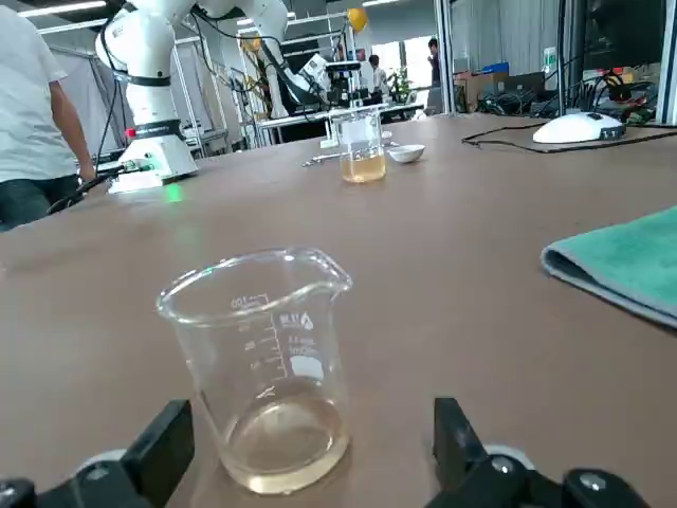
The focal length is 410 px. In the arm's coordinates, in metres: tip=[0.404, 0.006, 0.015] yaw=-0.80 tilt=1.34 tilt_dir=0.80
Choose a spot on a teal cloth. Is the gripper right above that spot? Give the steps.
Teal cloth: pixel (624, 264)
Spot straight below the gripper: (322, 420)
Offset right in the picture ~ 0.173 m
Offset up in the picture ~ 0.090 m
Picture right, in the arm's axes = (cos(yaw), sin(yaw)) = (cos(-0.80), sin(-0.80)) = (0.697, -0.717)
Picture up, in the arm's axes = (-sin(yaw), cos(yaw)) = (0.717, 0.697)
Move = offset right * picture right + offset up * picture up = 0.173 * (0.697, -0.717) + 0.090 * (0.717, 0.697) = (0.185, -0.061) m
Goal = tip + move = (0.404, 0.006) + (0.185, -0.061) = (0.589, -0.055) m
Length of the move = sqrt(0.185**2 + (-0.061)**2) = 0.195 m
Lined up (within 0.02 m)? 0.195 >= 0.02, so no
